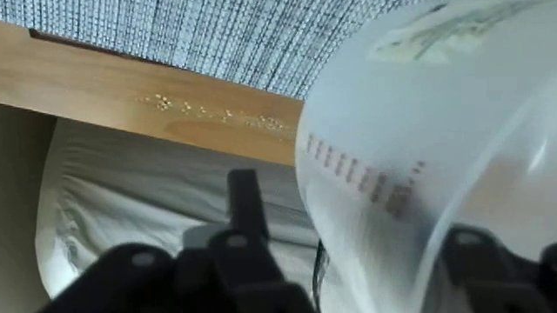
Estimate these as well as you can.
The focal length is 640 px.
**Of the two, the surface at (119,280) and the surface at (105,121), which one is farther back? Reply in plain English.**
Between the surface at (105,121) and the surface at (119,280), the one that lies farther from the camera is the surface at (105,121).

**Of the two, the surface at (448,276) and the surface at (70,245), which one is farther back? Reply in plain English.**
Between the surface at (70,245) and the surface at (448,276), the one that lies farther from the camera is the surface at (70,245).

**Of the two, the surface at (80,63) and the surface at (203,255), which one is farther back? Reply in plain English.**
Between the surface at (203,255) and the surface at (80,63), the one that lies farther from the camera is the surface at (80,63).

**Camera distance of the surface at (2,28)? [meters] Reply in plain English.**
The surface at (2,28) is at a depth of 0.290 meters.

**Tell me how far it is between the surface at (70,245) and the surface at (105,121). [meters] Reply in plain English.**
The distance separating the surface at (70,245) and the surface at (105,121) is roughly 0.287 meters.

